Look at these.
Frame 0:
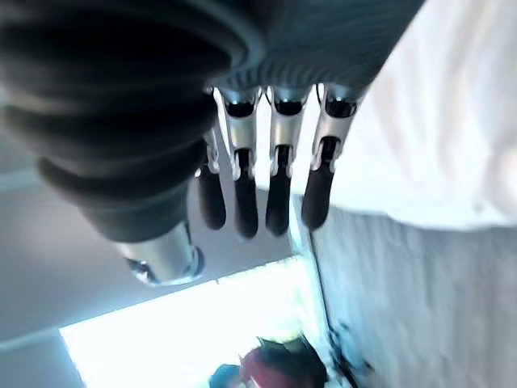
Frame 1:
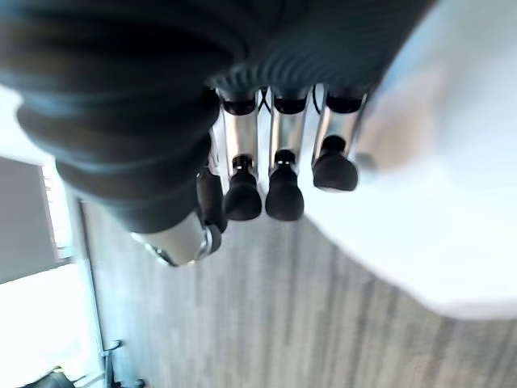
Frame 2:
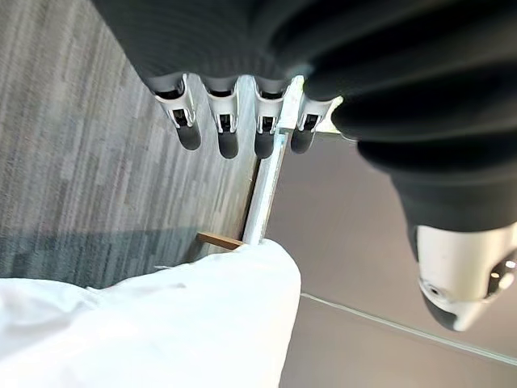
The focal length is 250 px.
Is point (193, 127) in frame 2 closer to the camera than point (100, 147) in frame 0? No
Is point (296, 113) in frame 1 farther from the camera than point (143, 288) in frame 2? No
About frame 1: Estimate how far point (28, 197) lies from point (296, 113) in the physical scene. Roughly 165.6 cm
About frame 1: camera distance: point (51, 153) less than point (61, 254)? Yes
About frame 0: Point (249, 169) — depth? Roughly 14.7 cm
